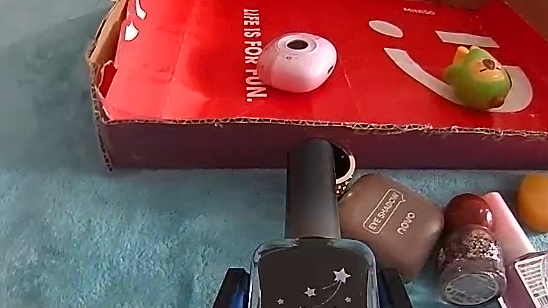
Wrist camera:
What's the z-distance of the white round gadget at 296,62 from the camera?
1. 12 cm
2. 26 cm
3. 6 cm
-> 2
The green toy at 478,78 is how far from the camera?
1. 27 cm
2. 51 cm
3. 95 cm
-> 1
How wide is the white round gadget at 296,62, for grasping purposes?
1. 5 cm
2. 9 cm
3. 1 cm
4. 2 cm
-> 1
